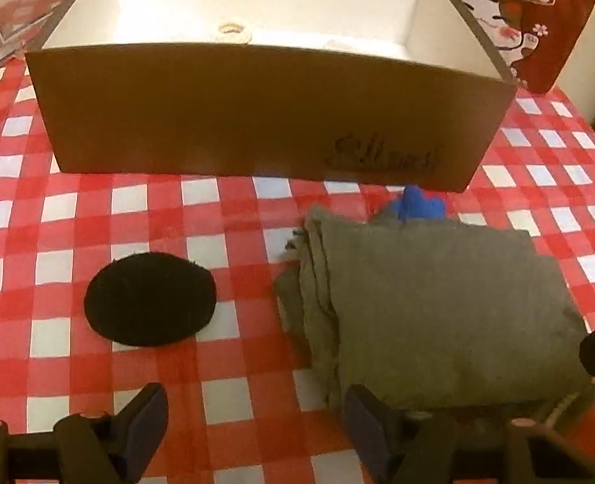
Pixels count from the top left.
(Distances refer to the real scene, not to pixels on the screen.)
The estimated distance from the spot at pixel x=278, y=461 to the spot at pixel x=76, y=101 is 26.8 cm.
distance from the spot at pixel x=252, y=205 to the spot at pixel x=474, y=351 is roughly 19.0 cm
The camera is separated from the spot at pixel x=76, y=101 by 29.5 cm.
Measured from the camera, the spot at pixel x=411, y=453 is 8.4 cm away.
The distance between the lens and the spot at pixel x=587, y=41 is 79.6 cm.
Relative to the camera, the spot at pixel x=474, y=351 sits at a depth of 25.5 cm.
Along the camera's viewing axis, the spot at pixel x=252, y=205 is 35.4 cm out.
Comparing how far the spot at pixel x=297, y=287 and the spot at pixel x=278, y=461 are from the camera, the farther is the spot at pixel x=297, y=287.
